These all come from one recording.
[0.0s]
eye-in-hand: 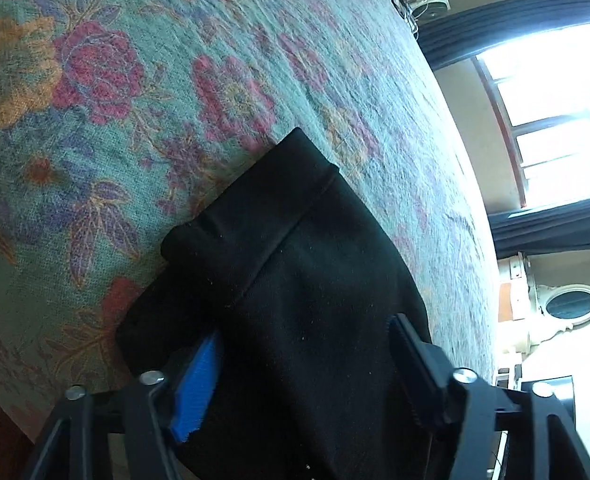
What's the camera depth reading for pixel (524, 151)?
2246 mm

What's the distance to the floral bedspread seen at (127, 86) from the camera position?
106 mm

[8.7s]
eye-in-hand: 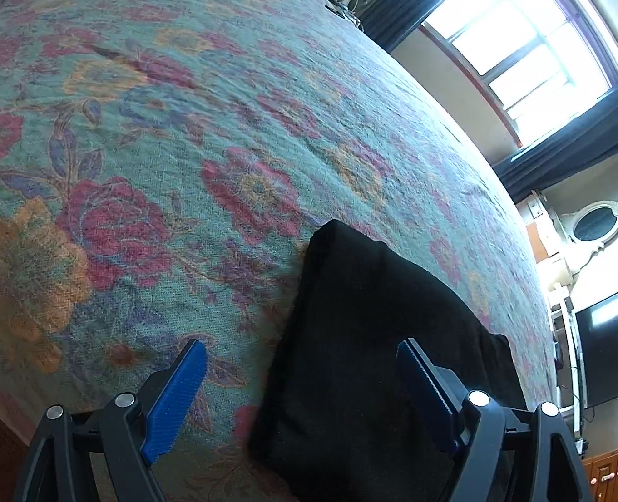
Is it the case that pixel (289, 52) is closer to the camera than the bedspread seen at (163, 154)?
nope

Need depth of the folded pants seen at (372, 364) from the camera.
132 mm

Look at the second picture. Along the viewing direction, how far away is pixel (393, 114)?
480 mm

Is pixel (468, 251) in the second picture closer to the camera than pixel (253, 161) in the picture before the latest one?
nope

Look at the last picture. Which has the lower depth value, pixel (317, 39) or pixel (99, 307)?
pixel (99, 307)

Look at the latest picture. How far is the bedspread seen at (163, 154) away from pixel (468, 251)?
412 mm

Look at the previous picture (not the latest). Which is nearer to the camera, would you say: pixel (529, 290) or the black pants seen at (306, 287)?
the black pants seen at (306, 287)

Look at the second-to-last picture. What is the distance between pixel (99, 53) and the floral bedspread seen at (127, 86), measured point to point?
25 mm

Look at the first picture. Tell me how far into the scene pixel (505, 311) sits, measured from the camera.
2018 mm

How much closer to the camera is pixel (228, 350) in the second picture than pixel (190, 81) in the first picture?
21 mm

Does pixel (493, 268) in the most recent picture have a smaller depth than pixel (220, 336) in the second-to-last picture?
nope

